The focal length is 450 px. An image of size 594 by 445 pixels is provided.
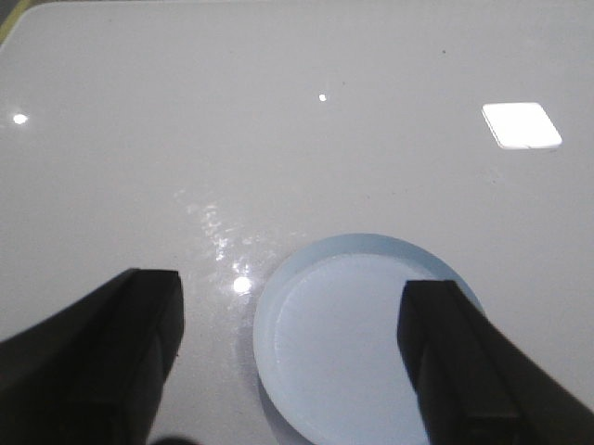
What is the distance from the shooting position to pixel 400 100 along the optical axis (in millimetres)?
569

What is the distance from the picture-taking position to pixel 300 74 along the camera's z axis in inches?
23.74

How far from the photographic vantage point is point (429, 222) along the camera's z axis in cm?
44.6

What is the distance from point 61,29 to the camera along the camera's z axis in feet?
2.209

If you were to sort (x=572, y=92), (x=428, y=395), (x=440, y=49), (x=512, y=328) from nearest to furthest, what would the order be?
1. (x=428, y=395)
2. (x=512, y=328)
3. (x=572, y=92)
4. (x=440, y=49)

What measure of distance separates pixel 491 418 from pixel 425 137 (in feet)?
1.581

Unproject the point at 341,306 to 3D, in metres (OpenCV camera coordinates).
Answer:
(0.037, 0.089, 0.386)

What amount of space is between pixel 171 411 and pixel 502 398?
1.024 ft

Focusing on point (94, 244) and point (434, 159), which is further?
point (434, 159)

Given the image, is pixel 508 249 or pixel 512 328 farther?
pixel 508 249

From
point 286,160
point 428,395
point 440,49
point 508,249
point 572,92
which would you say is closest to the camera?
point 428,395

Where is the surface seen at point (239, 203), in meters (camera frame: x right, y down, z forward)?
(-0.059, 0.002, 0.460)

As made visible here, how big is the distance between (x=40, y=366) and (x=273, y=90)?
537 millimetres

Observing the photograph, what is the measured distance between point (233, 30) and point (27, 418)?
67.7cm

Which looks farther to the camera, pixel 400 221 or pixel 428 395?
pixel 400 221

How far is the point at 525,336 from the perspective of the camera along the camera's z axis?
1.215 feet

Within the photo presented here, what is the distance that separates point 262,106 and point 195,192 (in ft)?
0.505

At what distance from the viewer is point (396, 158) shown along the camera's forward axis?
1.647ft

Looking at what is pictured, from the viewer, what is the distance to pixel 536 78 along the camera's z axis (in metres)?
0.600

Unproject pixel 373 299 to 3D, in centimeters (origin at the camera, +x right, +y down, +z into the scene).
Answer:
(6.5, 8.4, 39.1)

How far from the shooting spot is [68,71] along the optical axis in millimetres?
604

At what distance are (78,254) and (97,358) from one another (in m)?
0.379

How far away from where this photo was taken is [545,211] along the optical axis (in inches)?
17.87
